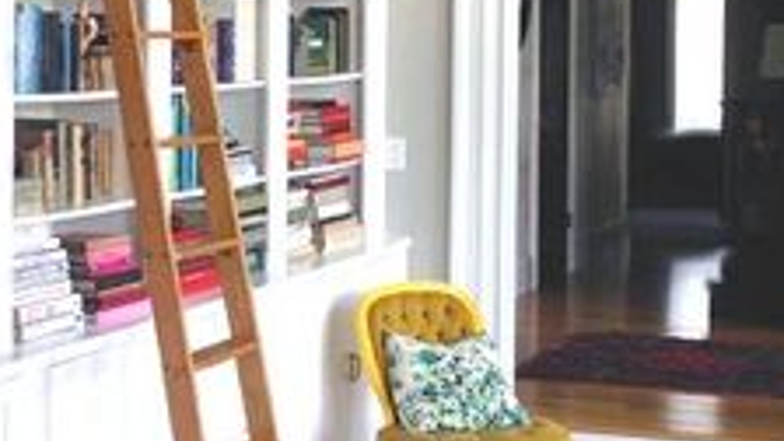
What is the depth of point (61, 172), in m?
4.828
